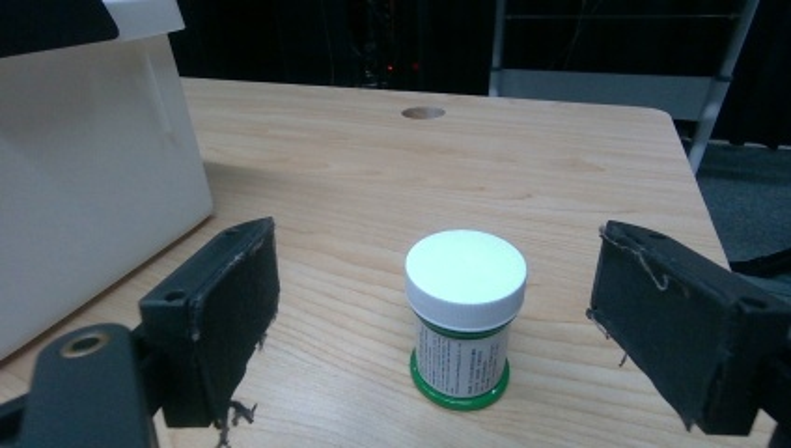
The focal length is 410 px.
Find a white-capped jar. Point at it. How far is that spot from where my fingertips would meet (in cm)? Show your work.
Where the fingertips would meet: pixel (426, 247), depth ≈ 11.2 cm
White-capped jar: pixel (465, 266), depth ≈ 13.5 cm
Forward = object depth − fingertip depth = 13.5 − 11.2 = 2.3 cm
Right of the fingertips ≈ 1.5 cm
Down from the fingertips ≈ 0.8 cm
Straight-line distance = √(forward² + right² + down²) = √(2.3² + 1.5² + 0.8²) = 2.9 cm
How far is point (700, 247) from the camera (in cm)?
22.7
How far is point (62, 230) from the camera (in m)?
0.185
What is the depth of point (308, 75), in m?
2.013
